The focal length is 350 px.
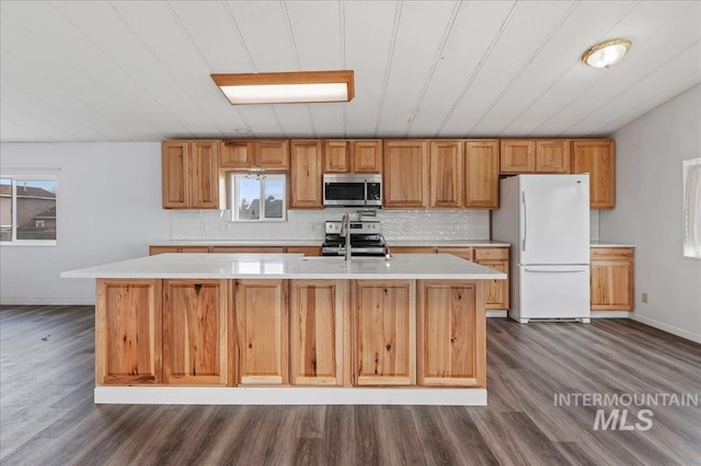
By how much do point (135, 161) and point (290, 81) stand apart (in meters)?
3.65

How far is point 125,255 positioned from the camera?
5055 millimetres

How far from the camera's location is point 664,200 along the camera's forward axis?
3.91 m

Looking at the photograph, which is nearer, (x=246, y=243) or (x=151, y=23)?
(x=151, y=23)

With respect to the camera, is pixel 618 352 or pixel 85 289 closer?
pixel 618 352

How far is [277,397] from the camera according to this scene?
2289 millimetres

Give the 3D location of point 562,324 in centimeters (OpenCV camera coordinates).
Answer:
(249, 108, 417)

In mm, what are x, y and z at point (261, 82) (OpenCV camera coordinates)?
(-630, -1064, 2504)

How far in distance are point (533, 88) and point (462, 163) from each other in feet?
4.51

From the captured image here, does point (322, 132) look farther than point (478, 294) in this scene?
Yes

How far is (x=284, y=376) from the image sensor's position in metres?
2.30

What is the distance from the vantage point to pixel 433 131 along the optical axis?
4.57 metres

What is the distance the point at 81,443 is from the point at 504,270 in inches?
171

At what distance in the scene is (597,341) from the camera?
3.53 metres

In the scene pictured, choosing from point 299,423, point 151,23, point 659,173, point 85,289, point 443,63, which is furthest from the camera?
point 85,289

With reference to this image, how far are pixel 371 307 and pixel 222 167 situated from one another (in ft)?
10.8

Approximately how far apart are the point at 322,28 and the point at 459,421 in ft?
9.12

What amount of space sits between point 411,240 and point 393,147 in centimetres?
132

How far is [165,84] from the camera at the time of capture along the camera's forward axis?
11.0ft

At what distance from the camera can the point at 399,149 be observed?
15.5 ft

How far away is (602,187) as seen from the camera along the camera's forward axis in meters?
4.67

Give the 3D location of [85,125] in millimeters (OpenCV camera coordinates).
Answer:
(-3258, -1329, 4367)

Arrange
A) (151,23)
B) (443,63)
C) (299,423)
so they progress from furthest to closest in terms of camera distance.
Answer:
(443,63) → (151,23) → (299,423)
